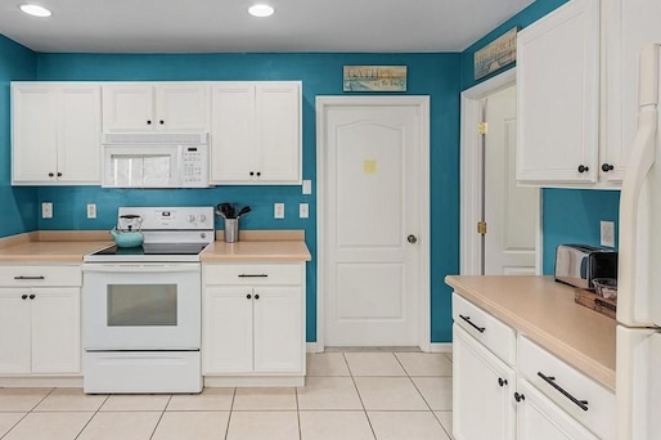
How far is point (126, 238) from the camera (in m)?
3.367
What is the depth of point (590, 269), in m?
2.046
